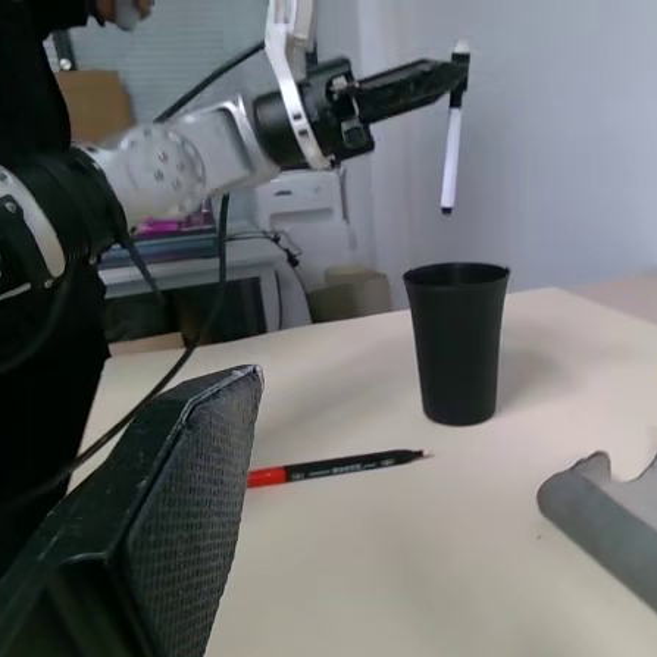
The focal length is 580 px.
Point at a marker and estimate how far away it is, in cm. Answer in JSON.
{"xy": [374, 462], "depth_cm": 40.2}
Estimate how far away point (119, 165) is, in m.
0.34
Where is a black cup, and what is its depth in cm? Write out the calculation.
Location: (459, 393)
Opposite edges: (416, 344), (498, 344)
Span in the image = 498 - 416 = 82 px
Actual span: about 6.2 cm
Depth = focal length * actual span / span in the image = 580 * 6.2 / 82 = 43.9 cm
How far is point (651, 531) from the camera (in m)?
0.28
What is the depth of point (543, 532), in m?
0.33
